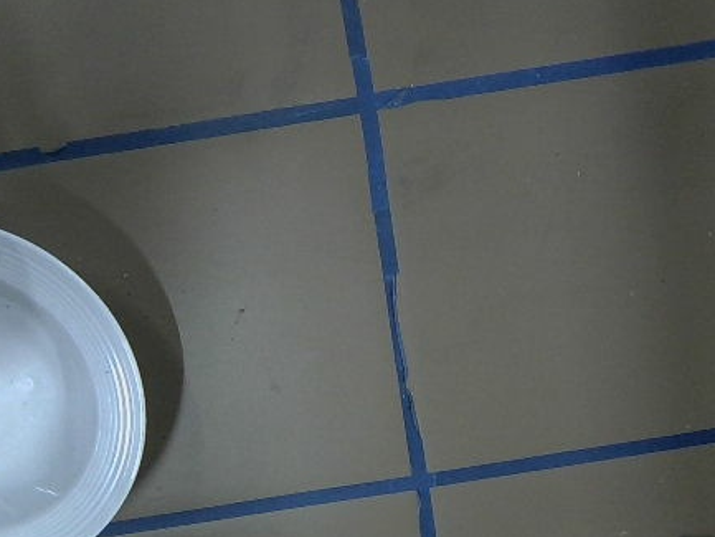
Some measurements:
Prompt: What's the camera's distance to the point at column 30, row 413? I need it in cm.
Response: 47.5

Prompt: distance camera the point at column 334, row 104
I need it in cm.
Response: 44.6

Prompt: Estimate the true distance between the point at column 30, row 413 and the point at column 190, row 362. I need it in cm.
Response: 10.2

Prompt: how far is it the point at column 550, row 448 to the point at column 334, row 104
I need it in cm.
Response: 25.5

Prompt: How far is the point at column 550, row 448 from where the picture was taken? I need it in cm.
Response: 48.9

